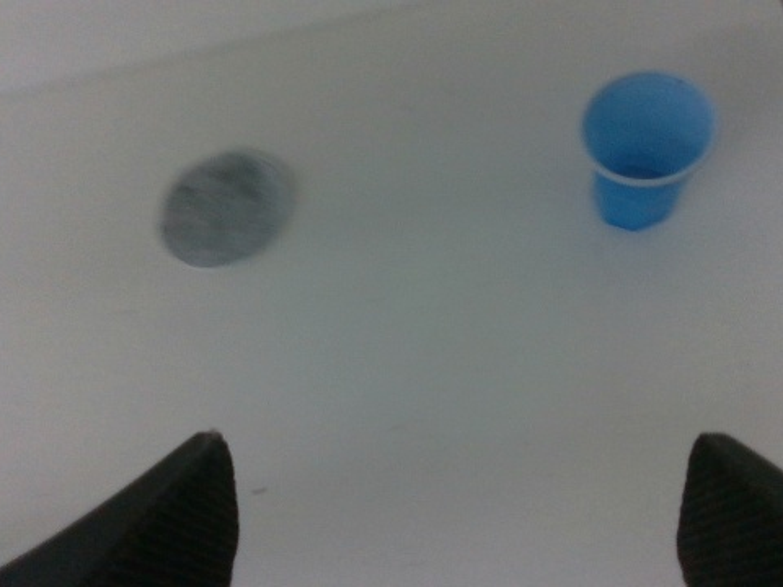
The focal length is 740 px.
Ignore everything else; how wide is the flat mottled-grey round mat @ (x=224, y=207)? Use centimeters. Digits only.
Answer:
10.1
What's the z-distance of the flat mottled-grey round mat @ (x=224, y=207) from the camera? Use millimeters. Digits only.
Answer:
524
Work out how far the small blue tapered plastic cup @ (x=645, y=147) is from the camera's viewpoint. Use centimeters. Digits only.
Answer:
43.9
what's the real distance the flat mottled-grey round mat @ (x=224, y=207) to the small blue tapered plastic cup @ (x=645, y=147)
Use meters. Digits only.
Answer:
0.285
